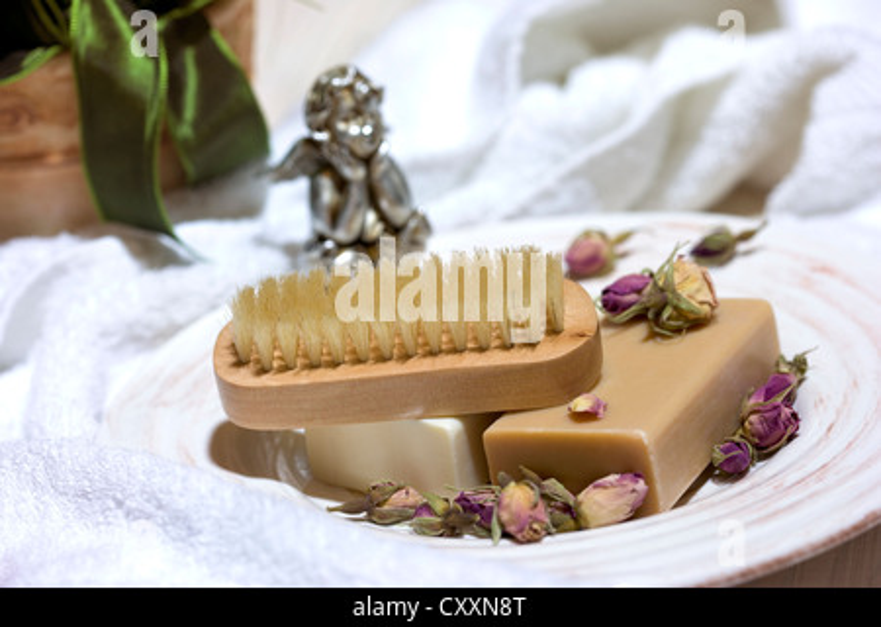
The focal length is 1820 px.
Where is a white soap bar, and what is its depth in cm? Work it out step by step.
Pixel: (402, 453)
Opposite edges: (306, 453), (482, 451)
Apparent span = sqrt((482 - 306)^2 + (453 - 451)^2) = 176 px
Real span: about 4.3 cm
Distance from the camera = focal length * real span / apparent span = 1820 * 4.3 / 176 = 44.5 cm
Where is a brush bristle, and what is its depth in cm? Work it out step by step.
Pixel: (421, 290)
Opposite edges: (233, 330), (562, 290)
Apparent span = sqrt((562 - 233)^2 + (330 - 290)^2) = 331 px
Real span: about 8.1 cm
Distance from the camera = focal length * real span / apparent span = 1820 * 8.1 / 331 = 44.5 cm
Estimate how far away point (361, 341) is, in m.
0.437
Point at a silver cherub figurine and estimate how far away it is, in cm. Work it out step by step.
Pixel: (351, 171)
Opposite edges: (324, 73), (374, 257)
Apparent span = sqrt((374 - 324)^2 + (257 - 73)^2) = 191 px
Real span: about 5.8 cm
Distance from the camera = focal length * real span / apparent span = 1820 * 5.8 / 191 = 55.3 cm
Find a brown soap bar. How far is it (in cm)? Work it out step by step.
Pixel: (649, 406)
Opposite edges: (492, 477), (778, 339)
Apparent span = sqrt((778 - 492)^2 + (477 - 339)^2) = 318 px
Real span: about 7.4 cm
Distance from the camera = focal length * real span / apparent span = 1820 * 7.4 / 318 = 42.4 cm
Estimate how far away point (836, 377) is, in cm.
45.4
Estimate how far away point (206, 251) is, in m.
0.570
